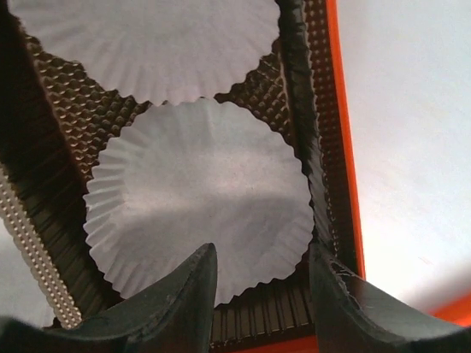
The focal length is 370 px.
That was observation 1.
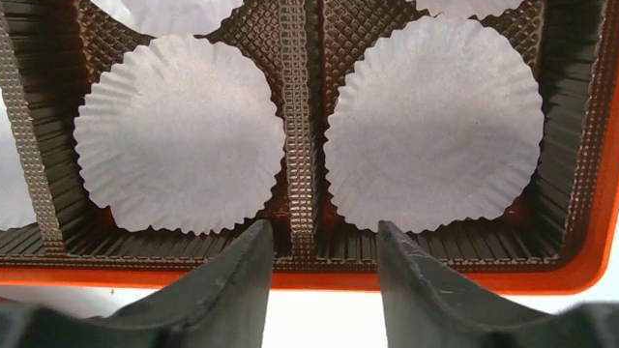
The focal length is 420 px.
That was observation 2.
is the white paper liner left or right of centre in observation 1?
left
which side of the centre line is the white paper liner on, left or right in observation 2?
right
